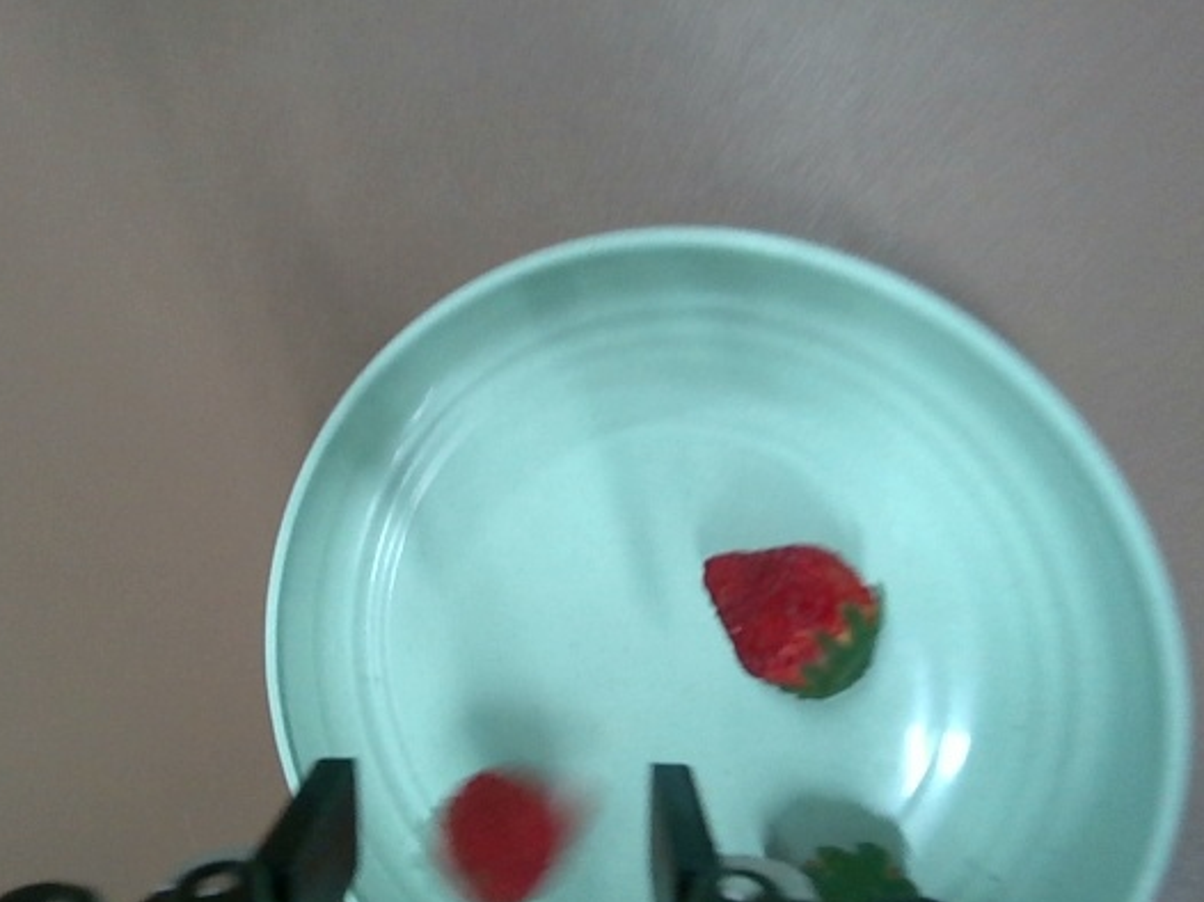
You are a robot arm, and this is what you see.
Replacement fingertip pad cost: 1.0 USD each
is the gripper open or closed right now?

The gripper is open.

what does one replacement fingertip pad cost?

1.0 USD

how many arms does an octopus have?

An octopus has eight arms.

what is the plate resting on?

a brownish-grey surface

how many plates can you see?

There is one plate.

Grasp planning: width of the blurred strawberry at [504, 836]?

Something like 2.7cm.

